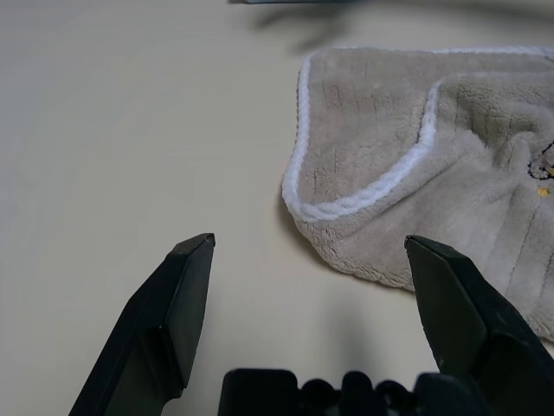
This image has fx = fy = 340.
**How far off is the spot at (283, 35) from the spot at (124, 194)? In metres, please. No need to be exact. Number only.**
0.26

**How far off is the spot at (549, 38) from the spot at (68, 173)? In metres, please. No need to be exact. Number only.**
0.46

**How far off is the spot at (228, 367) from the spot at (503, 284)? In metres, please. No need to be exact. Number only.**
0.15

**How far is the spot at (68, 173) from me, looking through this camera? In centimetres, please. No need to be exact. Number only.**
26

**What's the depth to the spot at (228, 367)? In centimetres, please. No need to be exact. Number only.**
16

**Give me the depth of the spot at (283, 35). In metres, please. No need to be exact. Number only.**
0.38

